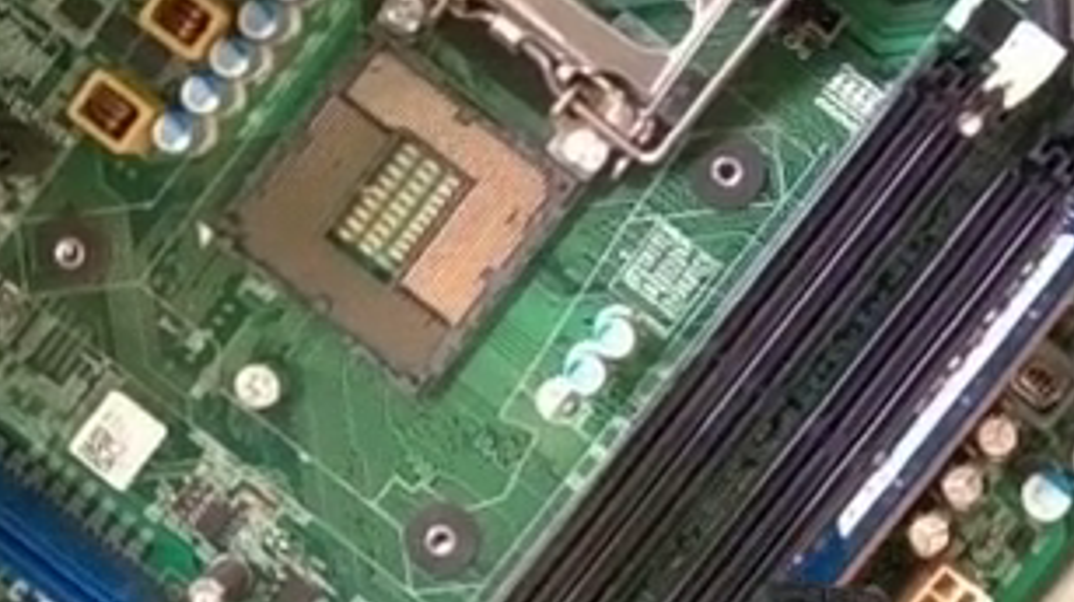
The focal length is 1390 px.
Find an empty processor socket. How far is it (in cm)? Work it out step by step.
Location: (393, 190)
Endpoints: (300, 133), (504, 292)
Apparent size = √((504 - 300)² + (292 - 133)²) = 259 px
Real size ≈ 4.1 cm
Depth = focal length × real size / apparent size = 1390 × 4.1 / 259 = 22.0 cm
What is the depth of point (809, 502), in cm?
21.6
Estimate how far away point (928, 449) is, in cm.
18.8
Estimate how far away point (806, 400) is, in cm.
22.1
